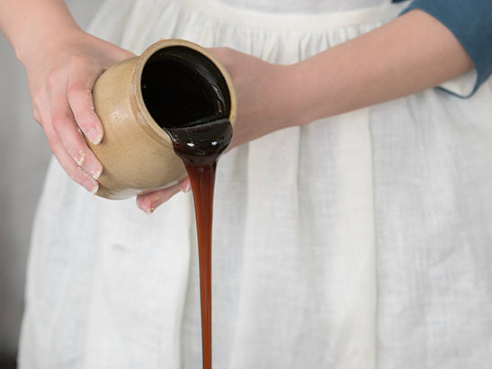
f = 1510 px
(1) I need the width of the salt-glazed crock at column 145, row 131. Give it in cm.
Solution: Just about 9.9 cm.
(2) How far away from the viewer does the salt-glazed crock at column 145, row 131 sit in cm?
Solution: 102.7 cm from the camera.
